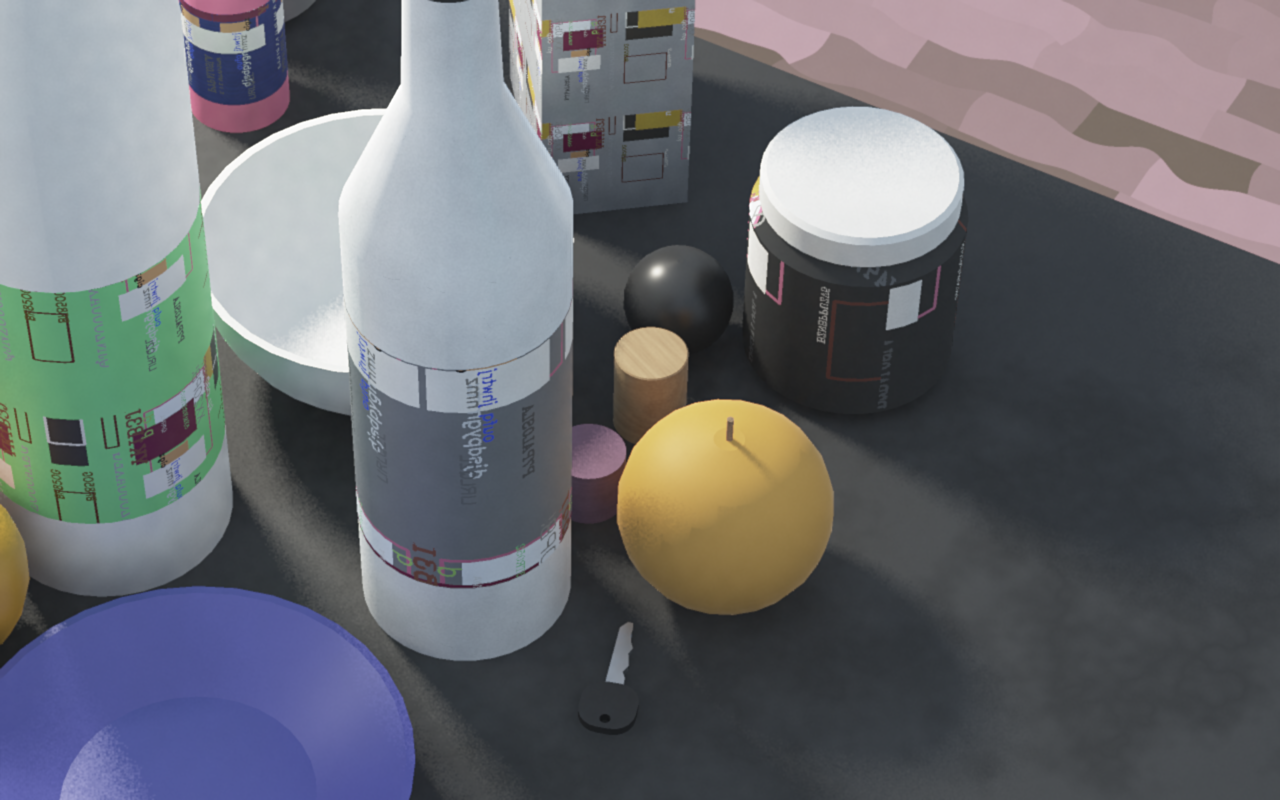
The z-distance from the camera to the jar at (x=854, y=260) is 118.3cm.
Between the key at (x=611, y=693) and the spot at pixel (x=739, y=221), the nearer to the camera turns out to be the key at (x=611, y=693).
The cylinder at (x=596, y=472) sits 118.9cm from the camera.
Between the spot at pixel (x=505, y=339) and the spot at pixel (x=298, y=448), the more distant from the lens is the spot at pixel (x=298, y=448).
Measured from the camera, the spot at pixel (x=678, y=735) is 113.8cm away.
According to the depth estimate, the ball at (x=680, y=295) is 123.5cm from the camera.
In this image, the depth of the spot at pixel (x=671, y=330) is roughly 123.8cm.
